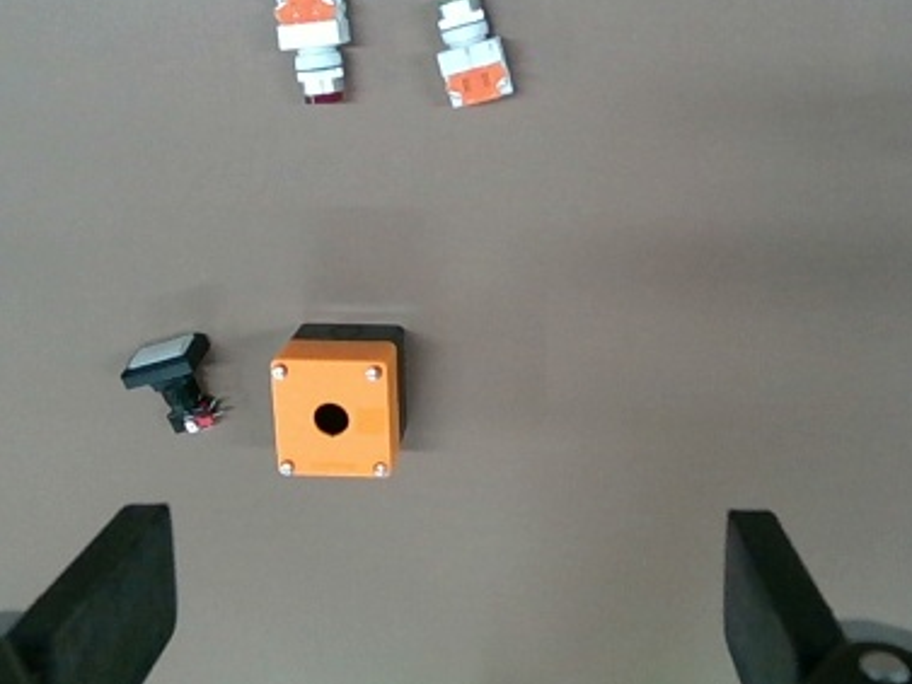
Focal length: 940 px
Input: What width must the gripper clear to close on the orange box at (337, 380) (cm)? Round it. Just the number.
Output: 8
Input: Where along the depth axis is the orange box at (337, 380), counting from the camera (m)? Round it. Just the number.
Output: 0.57
